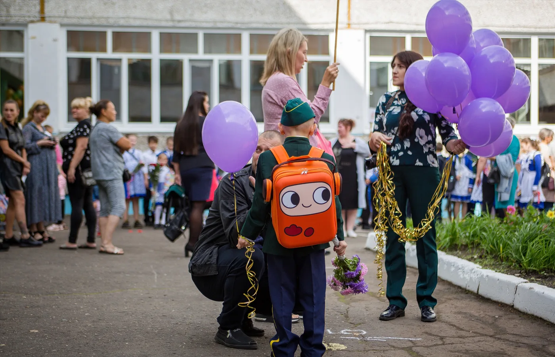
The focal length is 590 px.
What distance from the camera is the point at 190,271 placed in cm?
400

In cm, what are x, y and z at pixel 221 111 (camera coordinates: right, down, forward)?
(-34, -40, 360)

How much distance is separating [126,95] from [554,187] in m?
10.9

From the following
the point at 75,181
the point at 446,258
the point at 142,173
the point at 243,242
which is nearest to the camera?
the point at 243,242

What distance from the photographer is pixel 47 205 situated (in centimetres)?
895

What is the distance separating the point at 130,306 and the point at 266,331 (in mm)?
1303

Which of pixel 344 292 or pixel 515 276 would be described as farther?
pixel 515 276

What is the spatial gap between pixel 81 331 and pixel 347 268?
1.90 meters

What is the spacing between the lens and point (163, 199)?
40.4 ft

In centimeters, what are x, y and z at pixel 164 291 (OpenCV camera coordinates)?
(-106, 106, 558)

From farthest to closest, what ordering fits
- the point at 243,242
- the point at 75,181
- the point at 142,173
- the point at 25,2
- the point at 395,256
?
the point at 25,2 > the point at 142,173 > the point at 75,181 > the point at 395,256 > the point at 243,242

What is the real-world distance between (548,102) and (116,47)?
12.2 metres

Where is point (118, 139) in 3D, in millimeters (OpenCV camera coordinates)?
(-2078, -506, 7781)

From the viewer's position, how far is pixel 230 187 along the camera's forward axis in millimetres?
3865

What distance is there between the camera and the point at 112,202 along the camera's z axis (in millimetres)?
7777

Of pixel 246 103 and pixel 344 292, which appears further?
pixel 246 103

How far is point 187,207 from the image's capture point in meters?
7.64

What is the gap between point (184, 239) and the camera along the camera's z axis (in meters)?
10.1

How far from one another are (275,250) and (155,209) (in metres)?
9.74

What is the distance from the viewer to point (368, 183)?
1286cm

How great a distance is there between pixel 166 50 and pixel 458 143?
1308 cm

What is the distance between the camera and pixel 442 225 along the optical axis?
7.62m

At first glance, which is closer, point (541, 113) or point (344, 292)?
point (344, 292)
